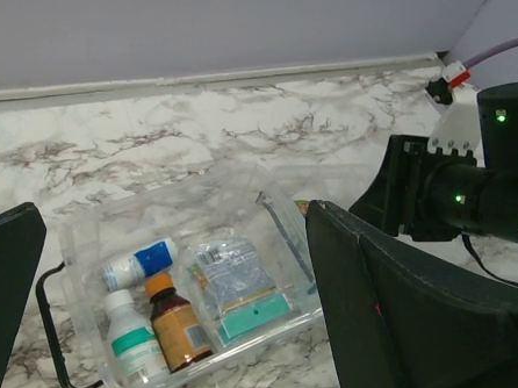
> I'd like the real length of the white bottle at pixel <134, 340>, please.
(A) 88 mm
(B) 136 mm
(A) 88 mm
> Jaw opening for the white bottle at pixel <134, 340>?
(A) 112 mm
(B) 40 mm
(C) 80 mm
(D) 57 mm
(B) 40 mm
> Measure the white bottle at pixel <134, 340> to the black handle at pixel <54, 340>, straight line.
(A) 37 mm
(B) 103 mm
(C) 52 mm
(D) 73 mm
(D) 73 mm
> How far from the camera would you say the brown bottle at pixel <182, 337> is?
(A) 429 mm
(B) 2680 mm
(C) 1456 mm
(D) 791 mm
(A) 429 mm
